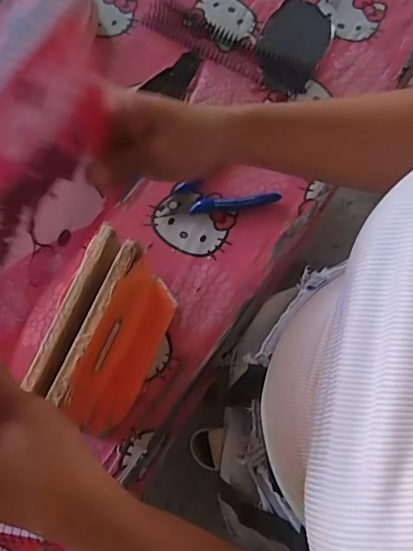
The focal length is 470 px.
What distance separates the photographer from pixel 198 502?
3.831 feet

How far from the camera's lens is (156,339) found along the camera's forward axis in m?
0.45

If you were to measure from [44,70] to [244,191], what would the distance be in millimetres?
288

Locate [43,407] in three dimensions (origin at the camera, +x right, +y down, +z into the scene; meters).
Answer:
(-0.084, 0.068, 0.233)

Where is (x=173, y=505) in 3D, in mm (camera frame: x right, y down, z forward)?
(-87, 579, 1153)

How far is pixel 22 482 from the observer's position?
0.699 ft

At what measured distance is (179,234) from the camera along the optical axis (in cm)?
48.1

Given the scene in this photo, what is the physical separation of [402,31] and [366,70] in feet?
0.23

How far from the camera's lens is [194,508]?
1157mm

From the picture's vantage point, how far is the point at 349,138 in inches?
13.61

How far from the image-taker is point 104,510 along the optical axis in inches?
9.03

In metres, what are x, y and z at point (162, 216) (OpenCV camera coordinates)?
(-0.048, -0.060, 0.484)

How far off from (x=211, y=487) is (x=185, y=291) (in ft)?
2.94

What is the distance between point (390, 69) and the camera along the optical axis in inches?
21.31

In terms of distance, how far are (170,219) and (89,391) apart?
7.46 inches

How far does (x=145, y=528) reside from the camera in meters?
0.24
